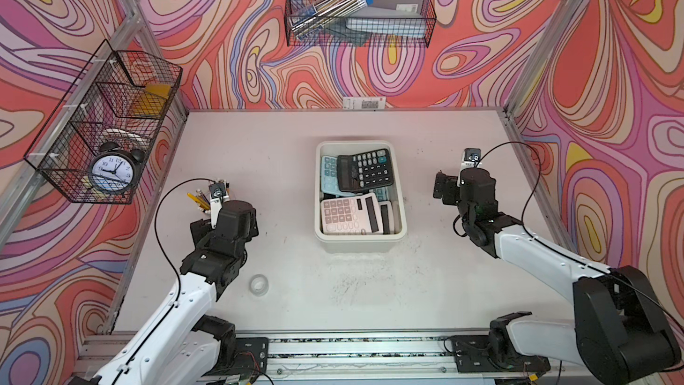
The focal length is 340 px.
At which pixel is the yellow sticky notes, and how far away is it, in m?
(151, 101), 0.799 m
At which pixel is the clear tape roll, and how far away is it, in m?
(258, 283), 0.849 m
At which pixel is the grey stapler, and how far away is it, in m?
(396, 21), 0.898 m
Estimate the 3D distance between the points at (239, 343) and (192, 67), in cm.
82.0
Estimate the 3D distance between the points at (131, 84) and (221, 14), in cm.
31.4
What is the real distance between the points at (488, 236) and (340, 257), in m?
0.389
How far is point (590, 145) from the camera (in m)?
0.882
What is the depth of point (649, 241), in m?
0.719
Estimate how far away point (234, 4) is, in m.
0.972
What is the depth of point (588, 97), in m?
0.891
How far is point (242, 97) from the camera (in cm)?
122.7
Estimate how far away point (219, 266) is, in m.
0.579
